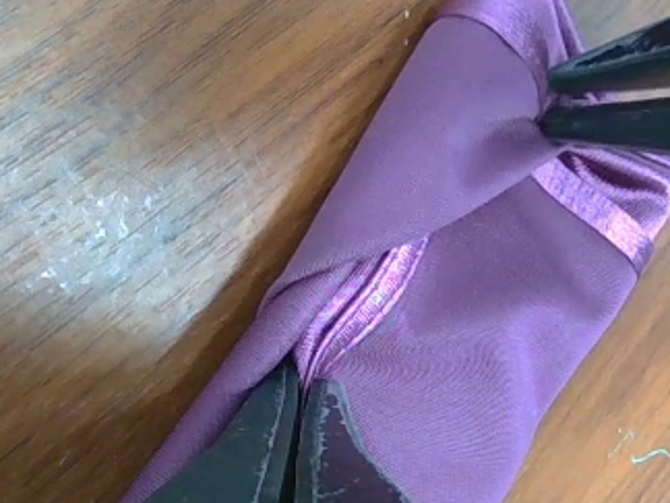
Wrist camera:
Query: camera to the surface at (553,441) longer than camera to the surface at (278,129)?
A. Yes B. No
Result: A.
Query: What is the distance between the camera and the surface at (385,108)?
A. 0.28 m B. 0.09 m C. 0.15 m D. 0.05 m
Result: C.
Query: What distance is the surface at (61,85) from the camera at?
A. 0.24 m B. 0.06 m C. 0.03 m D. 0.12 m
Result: D.
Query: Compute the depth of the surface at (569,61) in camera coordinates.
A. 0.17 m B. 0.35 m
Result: A.
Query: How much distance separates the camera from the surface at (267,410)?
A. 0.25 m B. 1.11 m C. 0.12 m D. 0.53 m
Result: C.
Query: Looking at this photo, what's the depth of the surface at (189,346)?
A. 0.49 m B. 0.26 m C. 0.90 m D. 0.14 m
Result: D.
